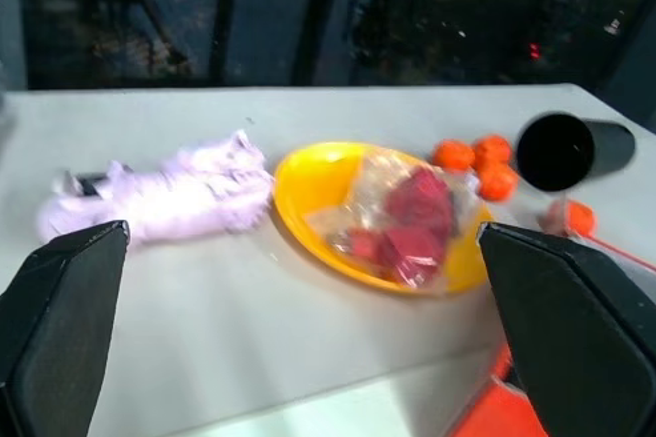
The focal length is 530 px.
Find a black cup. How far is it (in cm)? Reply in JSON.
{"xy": [564, 149], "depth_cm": 55.8}
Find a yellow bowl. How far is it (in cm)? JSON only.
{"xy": [317, 173], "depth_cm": 47.4}
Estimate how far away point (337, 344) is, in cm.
34.4
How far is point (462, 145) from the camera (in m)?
0.54
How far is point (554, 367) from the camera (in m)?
0.08
